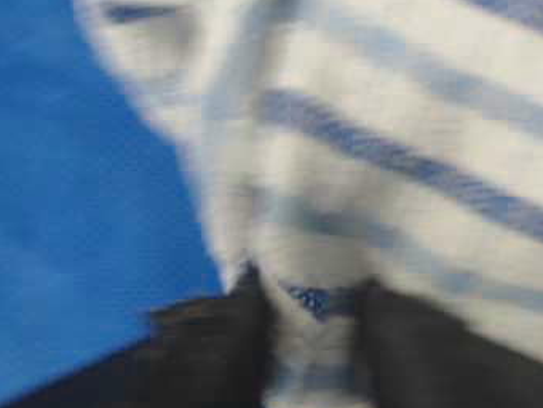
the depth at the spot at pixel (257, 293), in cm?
14.3 cm or so.
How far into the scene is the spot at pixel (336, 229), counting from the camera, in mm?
That's 152 mm.
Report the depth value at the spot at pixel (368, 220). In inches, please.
Approximately 6.0 in.
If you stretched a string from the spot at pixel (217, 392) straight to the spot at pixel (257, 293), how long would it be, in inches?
It's about 1.5 in.
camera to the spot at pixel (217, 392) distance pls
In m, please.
Close to 0.107 m.
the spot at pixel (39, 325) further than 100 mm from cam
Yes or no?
Yes.
